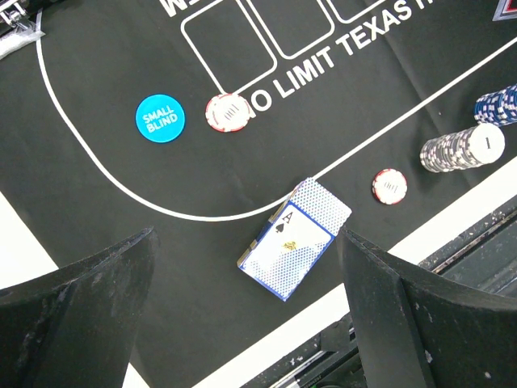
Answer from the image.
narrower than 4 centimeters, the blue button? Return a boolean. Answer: false
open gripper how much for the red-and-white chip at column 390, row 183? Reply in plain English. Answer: The width of the red-and-white chip at column 390, row 183 is 4.2 centimeters.
